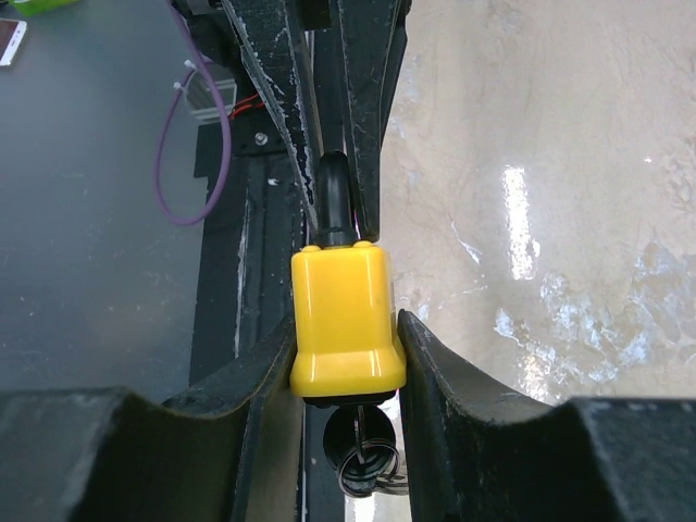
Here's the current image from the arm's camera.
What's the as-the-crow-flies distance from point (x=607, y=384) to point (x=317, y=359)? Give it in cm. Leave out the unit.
32
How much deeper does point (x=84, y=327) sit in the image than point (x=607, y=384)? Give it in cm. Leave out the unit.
12
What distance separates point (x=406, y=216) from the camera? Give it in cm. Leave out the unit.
41
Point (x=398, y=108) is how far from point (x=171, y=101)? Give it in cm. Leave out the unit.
27
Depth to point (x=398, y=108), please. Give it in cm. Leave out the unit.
44
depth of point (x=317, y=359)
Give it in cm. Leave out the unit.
10
